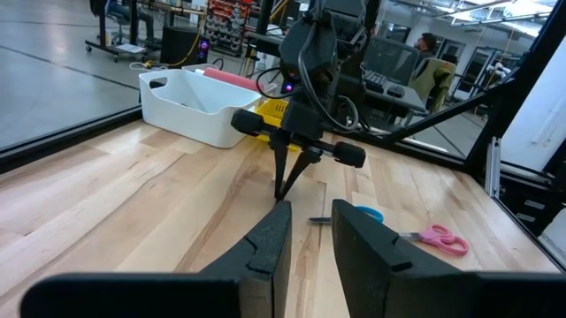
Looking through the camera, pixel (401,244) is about 7.0 centimetres away.
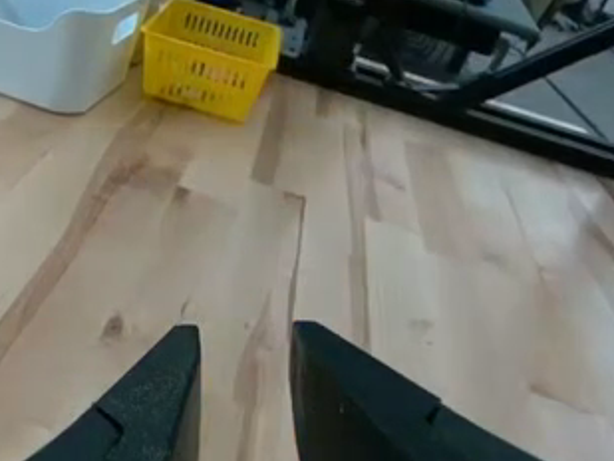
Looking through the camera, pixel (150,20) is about 53.8 centimetres away.
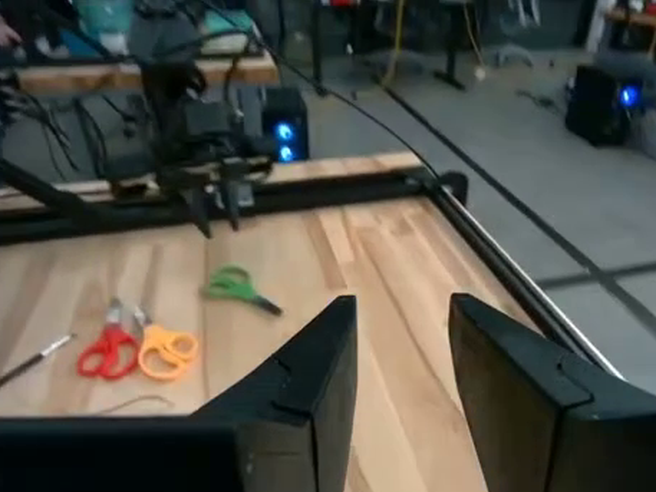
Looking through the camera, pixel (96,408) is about 43.4 centimetres away.
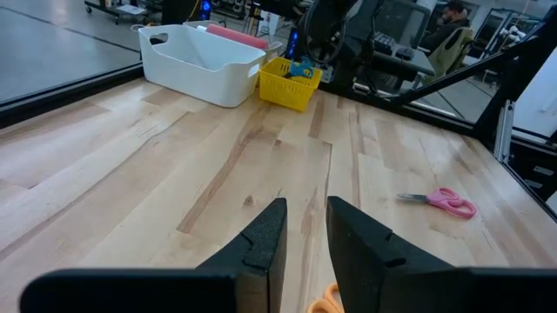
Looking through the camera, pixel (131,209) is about 25.9 centimetres away.
